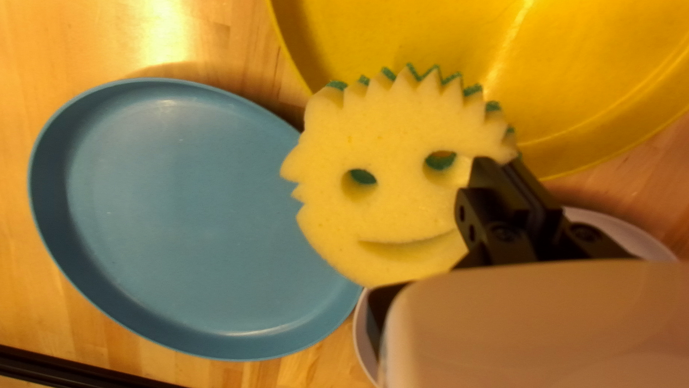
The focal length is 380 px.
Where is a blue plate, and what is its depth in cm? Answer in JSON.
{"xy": [163, 206], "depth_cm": 29.4}
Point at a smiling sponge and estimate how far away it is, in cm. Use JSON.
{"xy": [398, 128], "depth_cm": 14.5}
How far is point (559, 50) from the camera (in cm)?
21.5
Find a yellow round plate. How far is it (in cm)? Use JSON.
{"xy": [580, 62], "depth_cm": 21.6}
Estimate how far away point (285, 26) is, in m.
0.207
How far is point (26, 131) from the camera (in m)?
0.277
